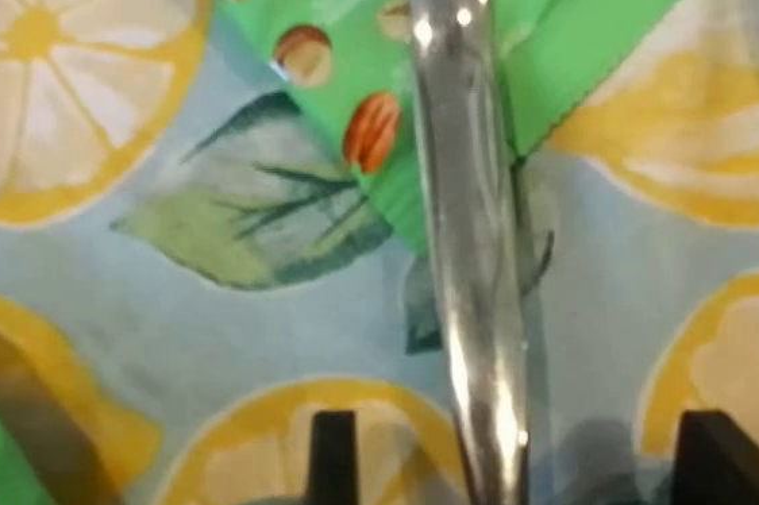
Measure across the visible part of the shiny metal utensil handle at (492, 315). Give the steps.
Actual size ≈ 1.4 cm
Edges: (441, 321), (523, 313)
Size in the image = √((523 − 441)² + (321 − 313)²) = 82 px
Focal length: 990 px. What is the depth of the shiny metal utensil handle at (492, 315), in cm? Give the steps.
Distance = focal length × actual size ÷ size in the image = 990 × 1.4 ÷ 82 = 16.9 cm
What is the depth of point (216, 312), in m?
0.187
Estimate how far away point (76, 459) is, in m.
0.184
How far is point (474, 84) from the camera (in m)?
0.180
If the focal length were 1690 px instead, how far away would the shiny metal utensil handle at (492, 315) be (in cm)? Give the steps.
Distance = focal length × actual size ÷ size in the image = 1690 × 1.4 ÷ 82 = 28.9 cm
